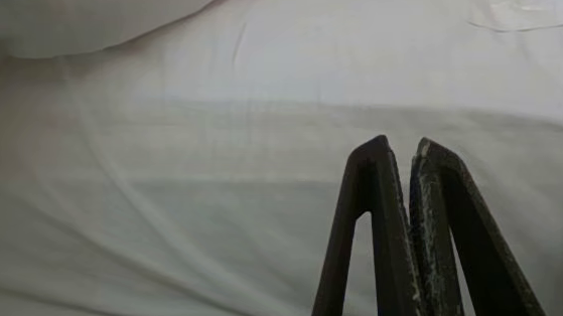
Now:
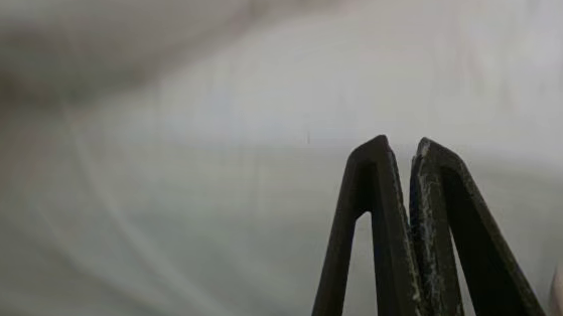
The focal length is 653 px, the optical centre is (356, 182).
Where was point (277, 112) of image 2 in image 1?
[285, 73]
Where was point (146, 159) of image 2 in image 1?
[153, 127]
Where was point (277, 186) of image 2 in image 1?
[289, 150]
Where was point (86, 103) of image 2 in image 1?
[88, 71]
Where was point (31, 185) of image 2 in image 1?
[38, 159]
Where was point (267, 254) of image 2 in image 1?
[281, 220]
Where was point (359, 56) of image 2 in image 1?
[368, 12]
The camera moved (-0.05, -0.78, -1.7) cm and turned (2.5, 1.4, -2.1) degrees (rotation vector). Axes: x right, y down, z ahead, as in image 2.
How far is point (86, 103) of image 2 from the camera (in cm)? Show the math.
Same point in image 1: (88, 71)
Lens distortion: small
Without the rotation = (88, 71) rotated by (-2.5, -1.4, 2.1) degrees = (75, 89)
Shift in y = 89 - 103 = -14 px
Pixels from centre = 89 - 182 = -93 px
Depth = (focal length × move down - pixels from centre × move ahead) / shift = (653 × (-0.78) - (-93) × (-1.7)) / (-14) = (-509.34 - 158.1) / (-14) = -667.44 / (-14) = 47.7 cm
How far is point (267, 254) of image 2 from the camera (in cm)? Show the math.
Same point in image 1: (281, 220)
Lens distortion: small
Without the rotation = (281, 220) rotated by (-2.5, -1.4, 2.1) degrees = (263, 246)
Shift in y = 246 - 254 = -8 px, too small to triangulate
Estimated depth ≈ 50.2 cm
